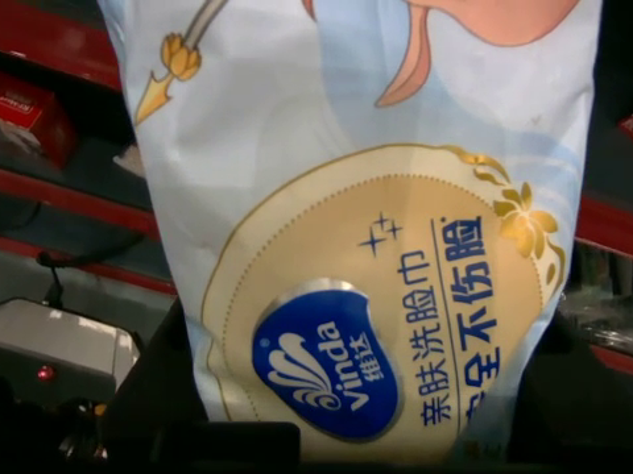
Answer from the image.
Seen from the camera, pixel (x=54, y=233) lies at a depth of 0.892 m.
The z-distance from the camera to pixel (x=24, y=166) is 0.611 m.
In this image, the depth of pixel (x=70, y=310) is roughly 0.941 m.
